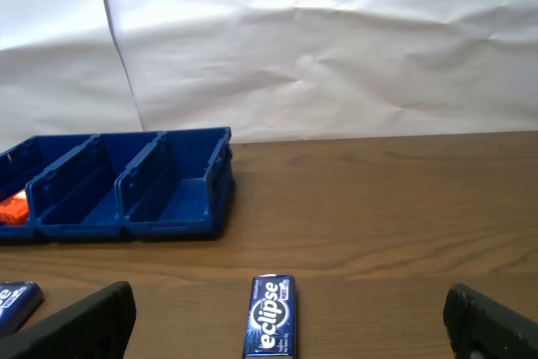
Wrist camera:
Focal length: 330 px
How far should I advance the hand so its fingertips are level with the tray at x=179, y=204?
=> 301 mm
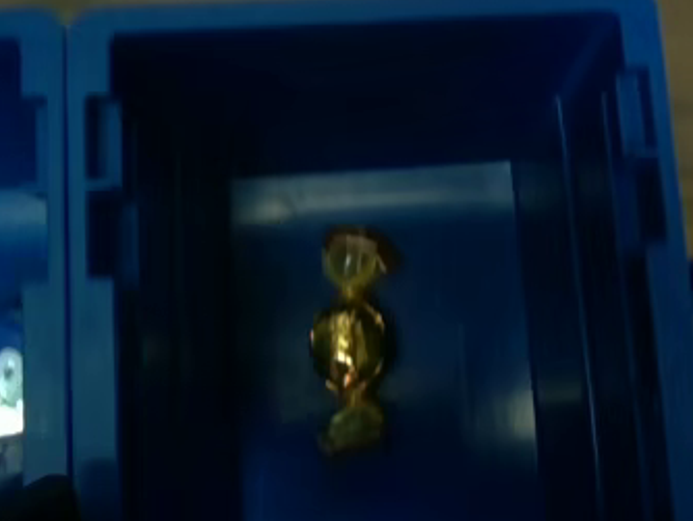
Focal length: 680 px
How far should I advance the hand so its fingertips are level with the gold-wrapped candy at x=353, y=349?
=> 70 mm
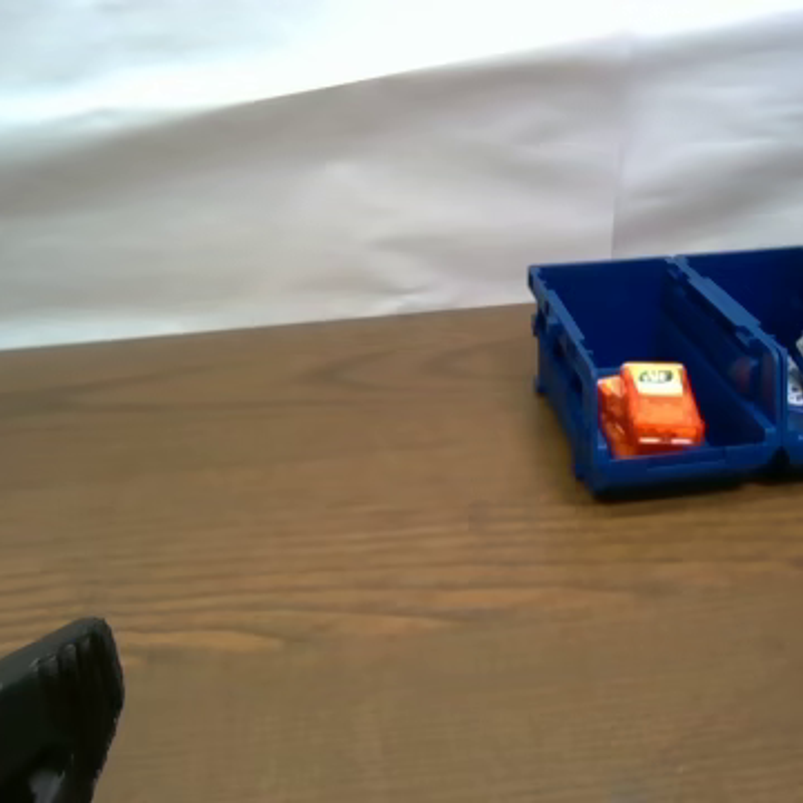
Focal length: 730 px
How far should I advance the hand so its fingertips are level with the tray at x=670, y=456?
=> 258 mm
